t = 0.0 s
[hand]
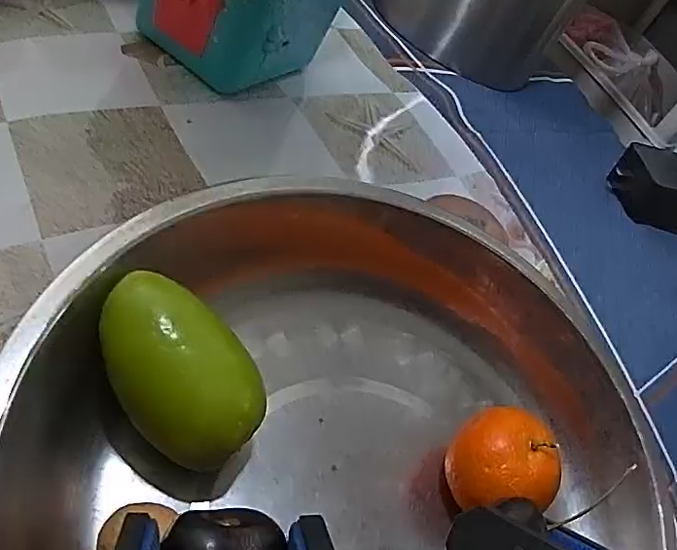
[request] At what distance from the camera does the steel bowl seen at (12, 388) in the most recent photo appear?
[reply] 0.123 meters.
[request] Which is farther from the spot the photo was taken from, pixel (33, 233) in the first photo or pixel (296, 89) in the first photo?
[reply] Pixel (296, 89) in the first photo.
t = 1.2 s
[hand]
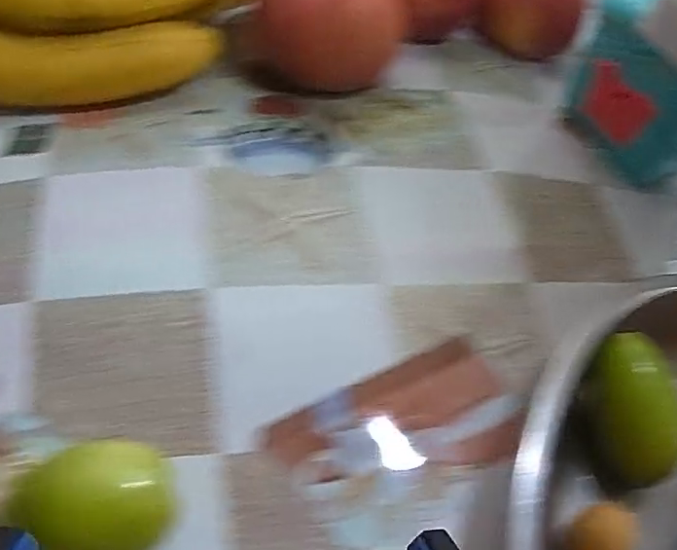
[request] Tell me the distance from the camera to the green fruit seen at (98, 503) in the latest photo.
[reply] 0.139 meters.
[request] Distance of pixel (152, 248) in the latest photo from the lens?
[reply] 0.223 meters.
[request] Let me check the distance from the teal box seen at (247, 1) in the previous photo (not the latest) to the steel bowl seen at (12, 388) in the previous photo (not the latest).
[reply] 0.177 meters.
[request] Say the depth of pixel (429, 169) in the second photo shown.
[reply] 0.275 meters.
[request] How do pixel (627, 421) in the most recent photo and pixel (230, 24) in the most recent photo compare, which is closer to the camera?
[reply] Pixel (627, 421) in the most recent photo.
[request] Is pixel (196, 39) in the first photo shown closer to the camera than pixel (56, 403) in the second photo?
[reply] No.
